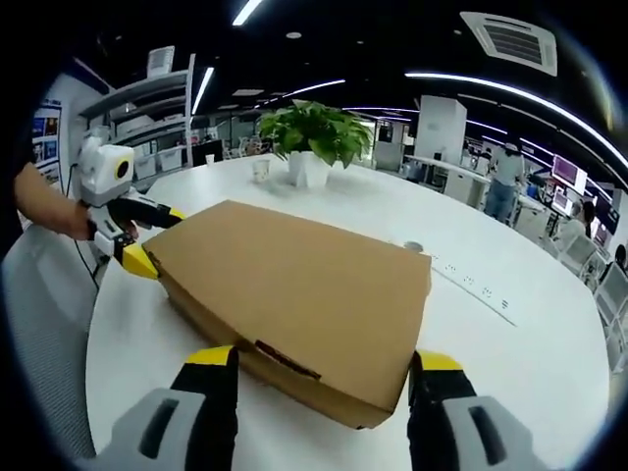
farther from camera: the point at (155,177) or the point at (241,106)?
The point at (241,106)
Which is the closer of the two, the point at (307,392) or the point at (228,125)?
The point at (307,392)
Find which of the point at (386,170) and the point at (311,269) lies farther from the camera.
The point at (386,170)
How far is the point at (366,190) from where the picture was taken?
0.70 m
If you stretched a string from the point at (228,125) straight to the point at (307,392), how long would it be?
7.34 m
